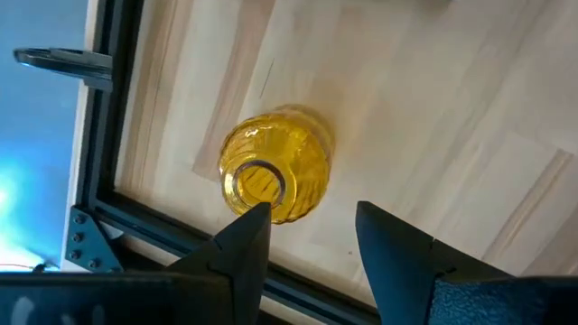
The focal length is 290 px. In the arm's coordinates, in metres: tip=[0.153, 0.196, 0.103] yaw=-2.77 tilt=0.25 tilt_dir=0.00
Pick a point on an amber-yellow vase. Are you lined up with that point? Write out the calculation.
Amber-yellow vase: at (275, 176)
Where the gripper would land: (341, 152)
Offset right in the picture ≈ -0.026 m
Offset up in the picture ≈ 0.006 m, ignoring height (the point only appears below the landing spot because of the viewpoint)
Picture right, in the arm's axes = (cos(yaw), sin(yaw)) = (cos(-2.77), sin(-2.77)) = (-0.932, -0.363)
Picture up, in the arm's axes = (-sin(yaw), cos(yaw)) = (0.363, -0.932)
Move = offset right · picture right + offset up · picture up = -0.026 · (-0.932, -0.363) + 0.006 · (0.363, -0.932) = (0.026, 0.004) m
New position = tip + move = (0.153, 0.196) + (0.026, 0.004) = (0.179, 0.200) m
Length of the move = √(0.026² + 0.004²) = 0.026 m
Lined up (within 0.02 m)? 0.026 ≥ 0.02, so no
